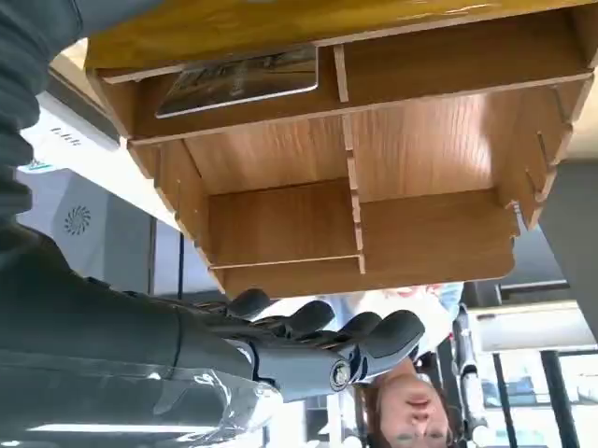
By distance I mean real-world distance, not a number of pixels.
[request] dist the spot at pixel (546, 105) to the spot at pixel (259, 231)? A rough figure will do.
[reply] approx. 17 centimeters
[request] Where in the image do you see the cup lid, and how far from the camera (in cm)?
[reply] not in frame
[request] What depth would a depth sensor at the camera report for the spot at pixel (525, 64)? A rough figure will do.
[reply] approx. 16 centimeters
